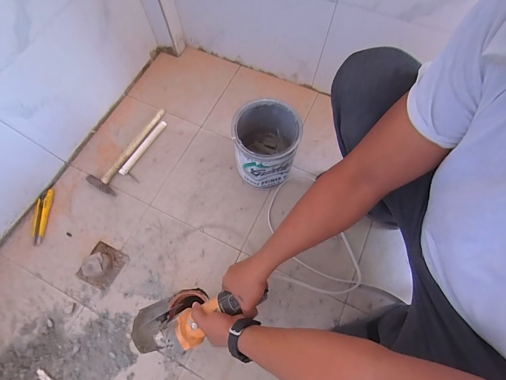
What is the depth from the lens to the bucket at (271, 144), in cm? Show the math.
Edge pixels: (266, 98), (266, 190)
Physical size parallel to the image plane ≈ 24.4 cm
Size in pixels = 190 − 98 = 92 px
Focal length ≈ 250 px
Depth = focal length × physical size ÷ size in pixels = 250 × 24.4 ÷ 92 = 66.3 cm
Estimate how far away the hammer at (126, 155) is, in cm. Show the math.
Edge pixels: (88, 182), (165, 111)
Physical size parallel to the image plane ≈ 32.5 cm
Size in pixels = √((165 − 88)² + (182 − 111)²) = 105 px
Depth = focal length × physical size ÷ size in pixels = 250 × 32.5 ÷ 105 = 77.4 cm
